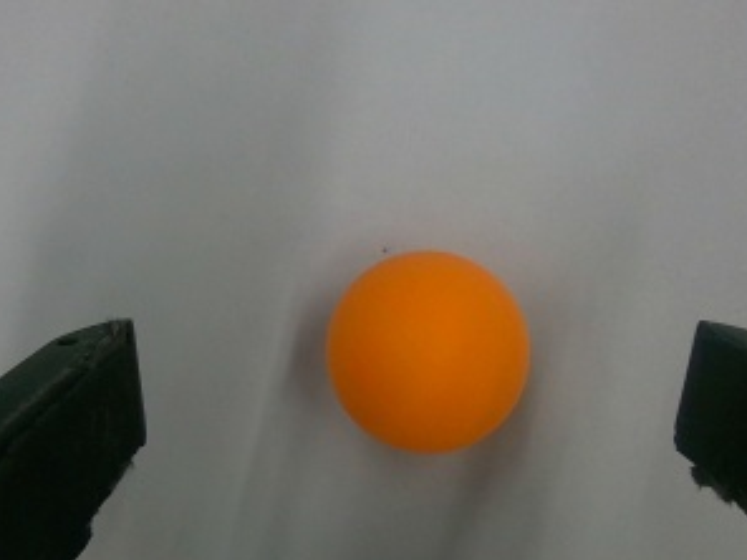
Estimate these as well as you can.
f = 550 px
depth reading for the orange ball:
10.3 centimeters.
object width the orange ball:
4.1 centimeters.
